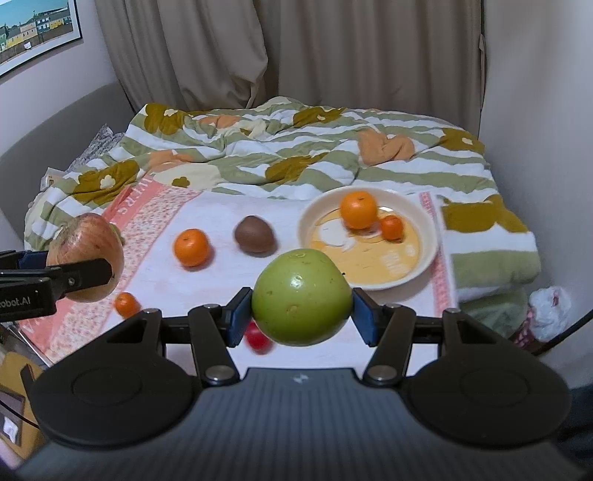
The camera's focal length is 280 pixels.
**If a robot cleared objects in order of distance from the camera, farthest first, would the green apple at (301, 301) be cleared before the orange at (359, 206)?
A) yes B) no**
B) no

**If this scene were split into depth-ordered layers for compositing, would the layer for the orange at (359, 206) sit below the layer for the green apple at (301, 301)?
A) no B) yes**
B) yes

